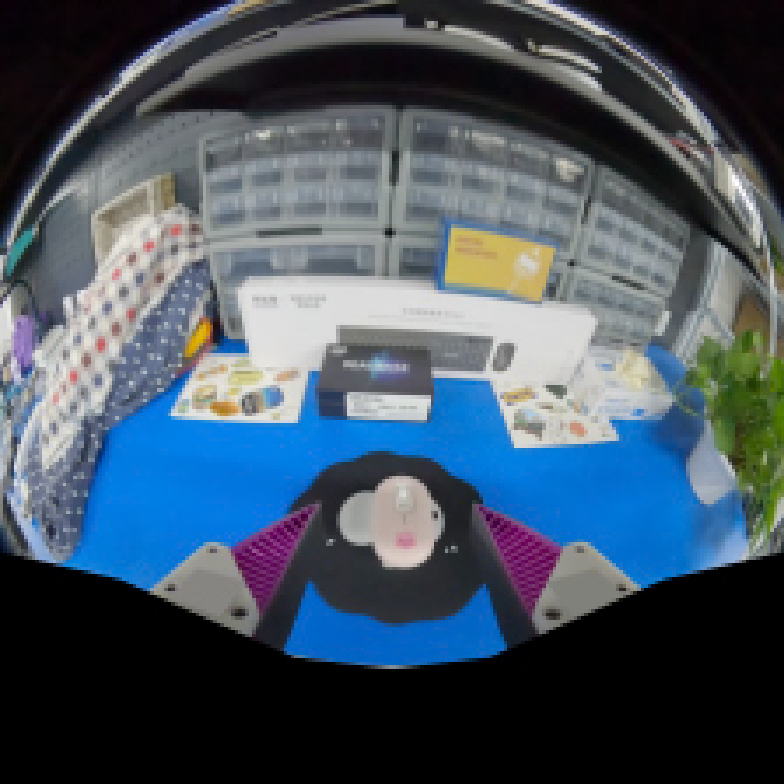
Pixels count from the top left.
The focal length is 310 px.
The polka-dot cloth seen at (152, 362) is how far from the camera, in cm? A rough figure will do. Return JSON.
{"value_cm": 36}
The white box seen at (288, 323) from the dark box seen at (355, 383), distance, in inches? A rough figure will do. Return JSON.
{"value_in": 5}
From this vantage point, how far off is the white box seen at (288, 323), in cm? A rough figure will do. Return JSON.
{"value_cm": 41}
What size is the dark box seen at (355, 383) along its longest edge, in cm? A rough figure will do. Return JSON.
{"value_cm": 14}
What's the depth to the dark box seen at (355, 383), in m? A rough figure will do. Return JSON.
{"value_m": 0.38}
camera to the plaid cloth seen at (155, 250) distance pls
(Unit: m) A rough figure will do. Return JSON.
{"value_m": 0.34}
